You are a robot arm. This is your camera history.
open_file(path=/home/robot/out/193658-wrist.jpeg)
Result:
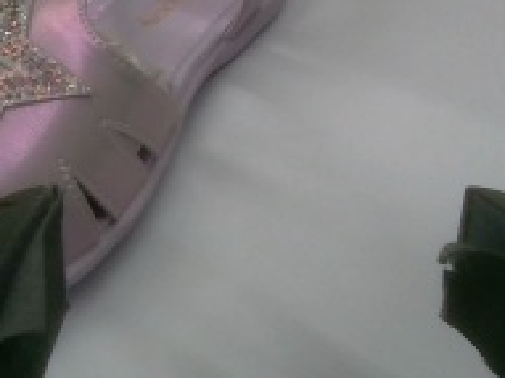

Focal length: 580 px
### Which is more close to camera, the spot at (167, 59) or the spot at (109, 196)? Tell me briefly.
That would be the spot at (109, 196).

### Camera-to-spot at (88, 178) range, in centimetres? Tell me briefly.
Around 13 cm.

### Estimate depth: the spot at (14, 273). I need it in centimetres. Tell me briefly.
Its depth is about 7 cm.

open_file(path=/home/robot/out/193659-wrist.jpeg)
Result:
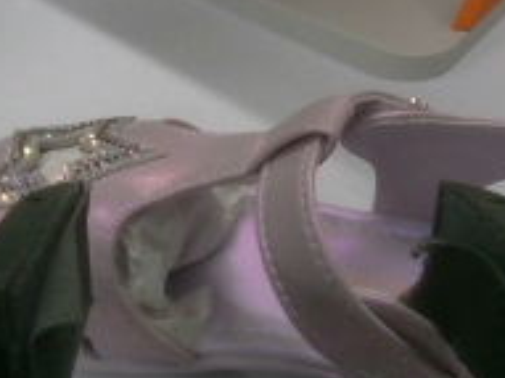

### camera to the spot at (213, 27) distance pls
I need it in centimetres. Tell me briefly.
The spot at (213, 27) sits about 26 cm away.

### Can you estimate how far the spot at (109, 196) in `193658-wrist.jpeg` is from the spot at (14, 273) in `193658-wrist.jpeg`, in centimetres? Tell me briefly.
Roughly 6 cm.

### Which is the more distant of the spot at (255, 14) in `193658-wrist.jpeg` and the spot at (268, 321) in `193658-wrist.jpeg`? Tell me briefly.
That would be the spot at (255, 14) in `193658-wrist.jpeg`.

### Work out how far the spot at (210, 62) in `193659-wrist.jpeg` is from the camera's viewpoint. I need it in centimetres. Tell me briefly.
I'd estimate 24 cm.

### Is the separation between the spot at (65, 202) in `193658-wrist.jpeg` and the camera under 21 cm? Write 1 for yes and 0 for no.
1

